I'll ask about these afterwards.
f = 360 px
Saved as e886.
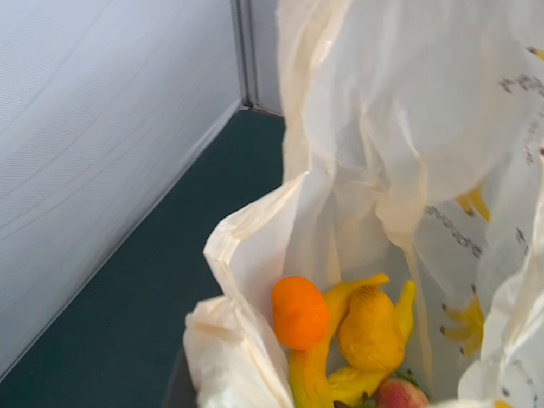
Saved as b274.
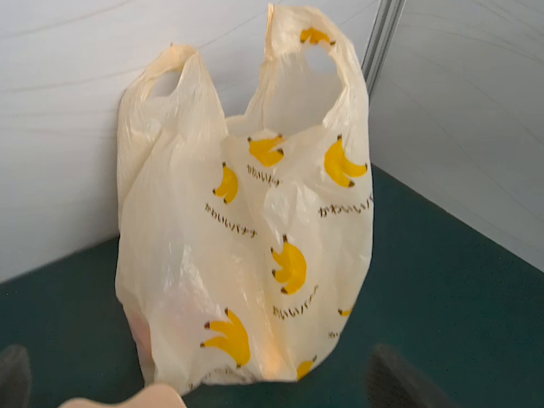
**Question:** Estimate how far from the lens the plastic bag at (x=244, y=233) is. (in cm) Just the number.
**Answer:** 41.7

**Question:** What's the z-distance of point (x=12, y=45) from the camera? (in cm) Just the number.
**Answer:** 31.8

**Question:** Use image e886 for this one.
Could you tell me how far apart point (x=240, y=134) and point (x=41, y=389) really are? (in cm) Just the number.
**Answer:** 52.0

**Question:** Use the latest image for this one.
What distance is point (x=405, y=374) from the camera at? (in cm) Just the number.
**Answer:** 9.1

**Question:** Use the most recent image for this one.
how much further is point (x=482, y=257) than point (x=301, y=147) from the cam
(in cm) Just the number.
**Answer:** 36.0

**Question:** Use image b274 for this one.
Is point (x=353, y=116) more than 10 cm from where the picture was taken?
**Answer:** Yep

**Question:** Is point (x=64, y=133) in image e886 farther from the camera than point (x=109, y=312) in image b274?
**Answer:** Nope

